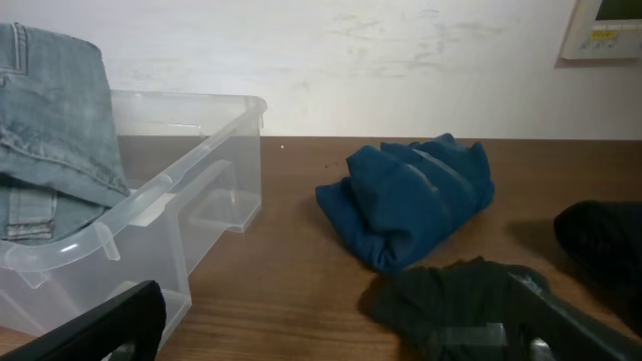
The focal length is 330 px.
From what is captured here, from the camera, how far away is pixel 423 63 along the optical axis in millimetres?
540

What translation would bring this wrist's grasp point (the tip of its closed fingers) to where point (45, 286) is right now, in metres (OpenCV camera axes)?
(-0.161, 0.029, 0.096)

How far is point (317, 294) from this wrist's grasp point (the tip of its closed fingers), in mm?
219

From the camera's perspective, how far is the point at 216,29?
1.788 feet

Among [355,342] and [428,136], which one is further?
[428,136]

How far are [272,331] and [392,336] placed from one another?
99 millimetres

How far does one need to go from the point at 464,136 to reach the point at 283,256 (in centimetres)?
42.9

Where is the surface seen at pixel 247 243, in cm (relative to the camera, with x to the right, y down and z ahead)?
(-8.0, 7.2, 36.6)

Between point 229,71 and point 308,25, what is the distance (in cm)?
16.3

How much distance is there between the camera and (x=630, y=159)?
1.666 ft

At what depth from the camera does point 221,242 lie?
1.204 ft

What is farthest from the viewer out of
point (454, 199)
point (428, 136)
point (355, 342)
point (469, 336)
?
point (428, 136)

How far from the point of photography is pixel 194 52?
0.57 meters

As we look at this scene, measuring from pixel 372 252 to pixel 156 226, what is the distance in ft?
0.62

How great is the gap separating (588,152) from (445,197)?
379mm

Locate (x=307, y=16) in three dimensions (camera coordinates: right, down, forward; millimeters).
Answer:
(-17, -262, 521)

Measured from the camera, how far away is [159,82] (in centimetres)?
60.2

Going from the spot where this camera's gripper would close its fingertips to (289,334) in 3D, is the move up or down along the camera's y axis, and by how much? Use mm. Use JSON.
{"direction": "down", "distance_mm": 93}

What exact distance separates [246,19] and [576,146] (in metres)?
0.60

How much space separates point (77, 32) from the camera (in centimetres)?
57.1

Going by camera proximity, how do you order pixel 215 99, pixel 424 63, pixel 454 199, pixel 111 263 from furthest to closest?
pixel 424 63 > pixel 215 99 > pixel 454 199 > pixel 111 263

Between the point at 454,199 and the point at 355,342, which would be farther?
the point at 454,199

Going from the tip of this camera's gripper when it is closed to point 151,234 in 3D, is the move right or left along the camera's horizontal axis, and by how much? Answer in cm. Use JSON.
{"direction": "left", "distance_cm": 12.1}

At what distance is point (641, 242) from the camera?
25.7cm

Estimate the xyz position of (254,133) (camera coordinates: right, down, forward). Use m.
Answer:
(-0.073, -0.052, 0.375)

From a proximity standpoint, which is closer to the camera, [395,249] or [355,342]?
[355,342]

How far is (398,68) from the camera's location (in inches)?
21.59
